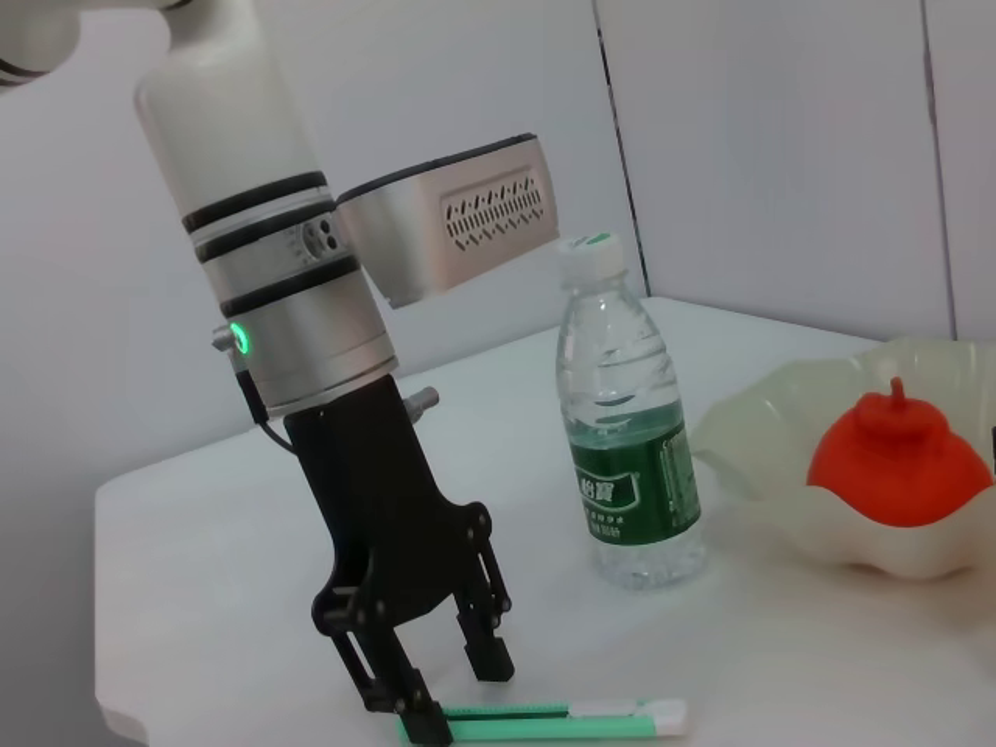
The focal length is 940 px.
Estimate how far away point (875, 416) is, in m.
0.443
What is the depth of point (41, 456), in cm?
85.5
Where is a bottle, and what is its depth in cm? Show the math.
Position in the image: (617, 382)
Edge pixels: (587, 237), (657, 586)
Apparent span = √((657 − 587)² + (586 − 237)²) = 356 px
Real span ≈ 17.6 cm
Distance = focal length × real span / apparent span = 940 × 17.6 / 356 = 46.5 cm
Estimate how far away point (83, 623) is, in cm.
89.6
